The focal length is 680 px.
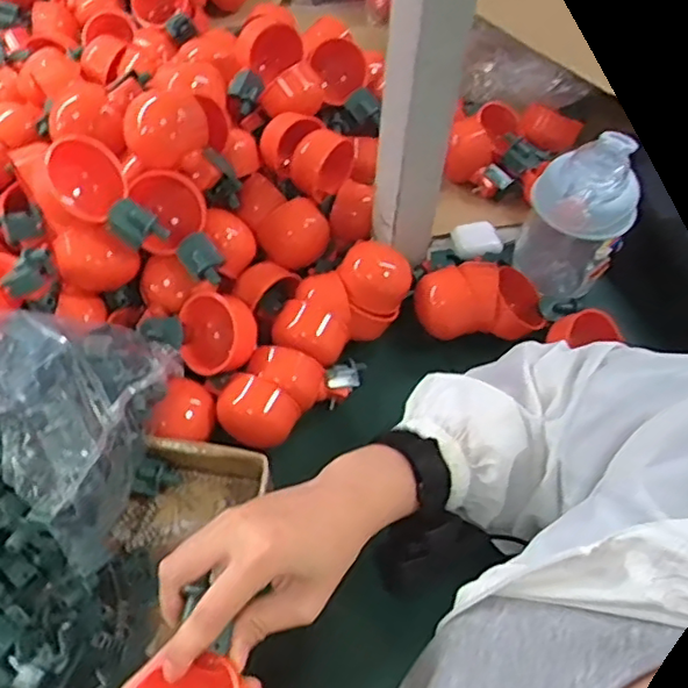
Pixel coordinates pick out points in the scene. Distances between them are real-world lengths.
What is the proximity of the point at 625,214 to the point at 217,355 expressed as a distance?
0.344 metres

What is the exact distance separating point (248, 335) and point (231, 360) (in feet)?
0.082

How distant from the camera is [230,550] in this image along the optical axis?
1.148 feet

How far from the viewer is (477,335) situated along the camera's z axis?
59.9 centimetres

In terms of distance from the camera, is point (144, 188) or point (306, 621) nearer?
point (306, 621)

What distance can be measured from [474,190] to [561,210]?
0.180m

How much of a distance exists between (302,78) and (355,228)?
152 millimetres

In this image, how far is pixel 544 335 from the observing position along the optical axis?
0.595m

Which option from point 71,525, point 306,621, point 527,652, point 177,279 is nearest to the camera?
point 527,652

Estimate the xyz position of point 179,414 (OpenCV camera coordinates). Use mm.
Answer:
(-130, 56, 535)

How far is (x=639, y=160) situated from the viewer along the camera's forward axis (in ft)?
1.874

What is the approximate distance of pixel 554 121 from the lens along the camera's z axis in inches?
28.30

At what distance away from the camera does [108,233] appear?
50.2 centimetres

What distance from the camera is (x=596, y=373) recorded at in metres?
0.444

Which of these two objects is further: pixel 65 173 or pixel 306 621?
pixel 65 173

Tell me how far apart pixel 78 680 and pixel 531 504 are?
1.005 ft

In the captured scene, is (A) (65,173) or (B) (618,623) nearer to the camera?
(B) (618,623)

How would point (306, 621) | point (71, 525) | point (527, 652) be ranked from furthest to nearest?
point (71, 525)
point (306, 621)
point (527, 652)

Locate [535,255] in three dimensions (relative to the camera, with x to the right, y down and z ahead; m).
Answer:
(0.182, -0.085, 0.645)

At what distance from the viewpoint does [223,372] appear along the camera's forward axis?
54.2cm

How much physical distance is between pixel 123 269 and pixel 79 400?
0.430 feet

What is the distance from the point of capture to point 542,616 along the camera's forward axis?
0.320 metres

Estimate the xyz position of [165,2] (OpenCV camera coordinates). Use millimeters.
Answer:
(-206, -394, 782)
